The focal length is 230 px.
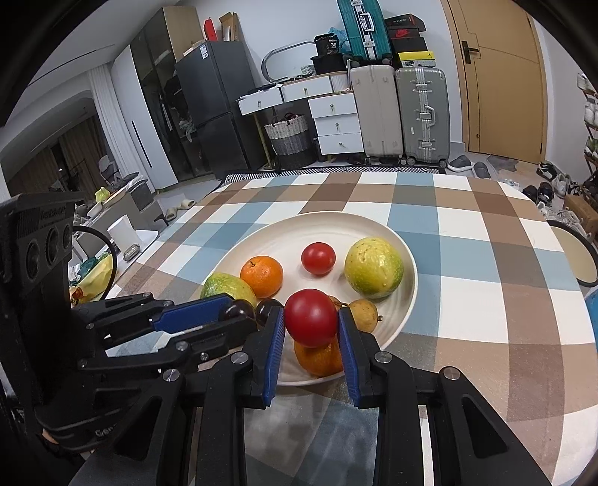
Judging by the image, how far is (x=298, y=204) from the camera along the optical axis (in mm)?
358

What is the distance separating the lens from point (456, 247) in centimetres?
20.9

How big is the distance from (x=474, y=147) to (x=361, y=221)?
7.937 ft

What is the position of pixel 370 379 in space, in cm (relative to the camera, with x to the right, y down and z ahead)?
(2.1, 4.2, 6.9)

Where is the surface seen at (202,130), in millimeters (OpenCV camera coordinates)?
(-1165, -1384, 2015)

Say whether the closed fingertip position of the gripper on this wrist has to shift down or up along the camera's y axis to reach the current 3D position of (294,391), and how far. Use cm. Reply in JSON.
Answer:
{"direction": "down", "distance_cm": 6.0}

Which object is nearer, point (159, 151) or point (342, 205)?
point (342, 205)

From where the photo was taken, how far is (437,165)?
146.0cm

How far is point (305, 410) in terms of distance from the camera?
13.2 cm

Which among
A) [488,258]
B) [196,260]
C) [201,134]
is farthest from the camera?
[201,134]

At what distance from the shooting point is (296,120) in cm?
169.3

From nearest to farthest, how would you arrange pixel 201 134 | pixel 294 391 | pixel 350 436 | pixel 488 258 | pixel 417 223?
pixel 350 436, pixel 294 391, pixel 488 258, pixel 417 223, pixel 201 134

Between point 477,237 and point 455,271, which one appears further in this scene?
point 477,237

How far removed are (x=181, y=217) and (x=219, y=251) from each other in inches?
9.95

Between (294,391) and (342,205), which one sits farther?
(342,205)

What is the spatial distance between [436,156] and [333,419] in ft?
5.96

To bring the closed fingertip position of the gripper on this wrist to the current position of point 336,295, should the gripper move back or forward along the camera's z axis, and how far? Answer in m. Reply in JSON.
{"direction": "forward", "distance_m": 0.070}

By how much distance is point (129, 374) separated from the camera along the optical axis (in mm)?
70

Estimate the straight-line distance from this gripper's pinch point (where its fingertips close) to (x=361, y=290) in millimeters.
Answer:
57

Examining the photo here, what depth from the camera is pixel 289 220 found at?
272 mm

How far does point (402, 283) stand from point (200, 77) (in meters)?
2.52

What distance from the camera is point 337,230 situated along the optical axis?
259 mm

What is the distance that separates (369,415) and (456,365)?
0.07m

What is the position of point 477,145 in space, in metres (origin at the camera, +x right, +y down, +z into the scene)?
(1.702, -1.138, 1.646)

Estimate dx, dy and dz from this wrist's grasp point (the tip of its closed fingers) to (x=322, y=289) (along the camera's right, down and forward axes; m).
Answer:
(0.010, -0.007, 0.079)

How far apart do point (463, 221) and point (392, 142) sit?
1.60 metres

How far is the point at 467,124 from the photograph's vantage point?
61.39 inches
